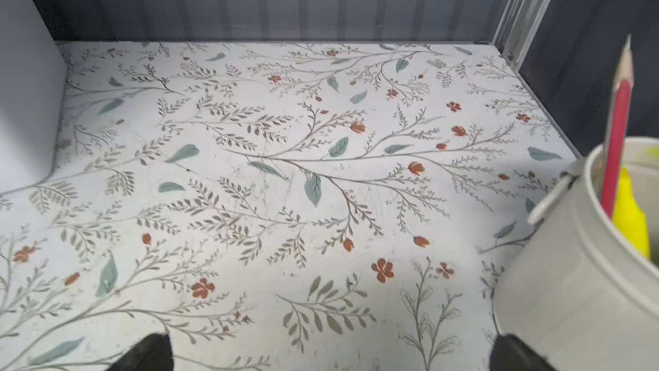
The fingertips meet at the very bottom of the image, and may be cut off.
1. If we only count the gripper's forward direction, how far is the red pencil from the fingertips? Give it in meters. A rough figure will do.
0.08 m
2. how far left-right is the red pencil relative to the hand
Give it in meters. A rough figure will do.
right: 0.13 m
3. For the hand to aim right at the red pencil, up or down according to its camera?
up
